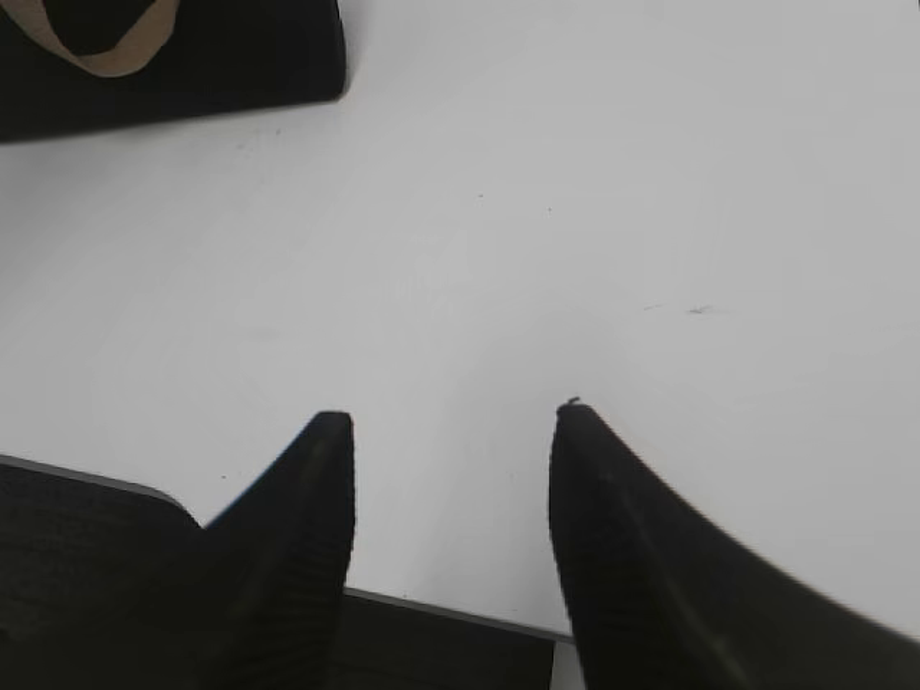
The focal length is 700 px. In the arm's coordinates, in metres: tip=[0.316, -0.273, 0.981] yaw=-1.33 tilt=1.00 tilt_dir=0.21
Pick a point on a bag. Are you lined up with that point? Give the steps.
Bag: at (217, 65)
Spot straight below the gripper: (430, 655)
Gap right in the picture ≈ -0.133 m
Gap up in the picture ≈ 0.329 m
Picture right, in the arm's axes = (cos(yaw), sin(yaw)) = (cos(-1.33), sin(-1.33)) = (0.238, -0.971)
Picture up, in the arm's axes = (-sin(yaw), cos(yaw)) = (0.971, 0.238)
Move = gap right × picture right + gap up × picture up = -0.133 × (0.238, -0.971) + 0.329 × (0.971, 0.238) = (0.288, 0.207) m
New position = tip + move = (0.316, -0.273) + (0.288, 0.207) = (0.604, -0.066) m
Length of the move = √(0.288² + 0.207²) = 0.355 m
Lined up (within 0.02 m)? 0.355 ≥ 0.02, so no
